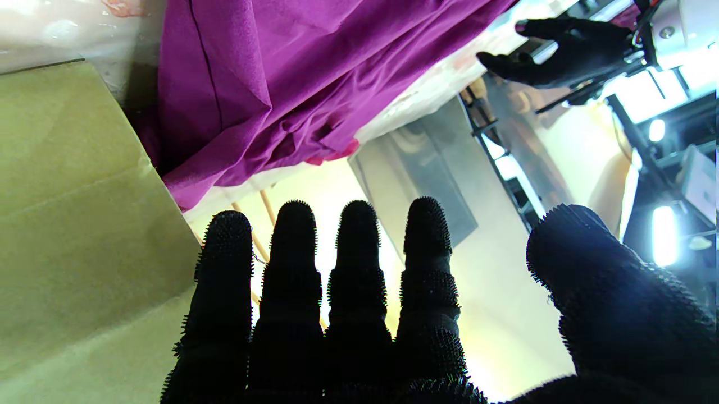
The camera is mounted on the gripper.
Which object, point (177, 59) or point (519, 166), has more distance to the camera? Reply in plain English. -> Point (519, 166), it's more distant.
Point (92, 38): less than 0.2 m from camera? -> yes
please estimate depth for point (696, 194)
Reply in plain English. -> 0.933 m, roughly.
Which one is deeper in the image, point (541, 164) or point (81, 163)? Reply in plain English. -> It would be point (541, 164).
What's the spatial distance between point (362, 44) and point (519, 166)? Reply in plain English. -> I get 1.452 m.
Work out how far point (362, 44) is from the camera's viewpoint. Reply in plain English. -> It's 0.233 m away.
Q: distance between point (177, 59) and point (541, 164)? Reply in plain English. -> The distance is about 1.777 m.
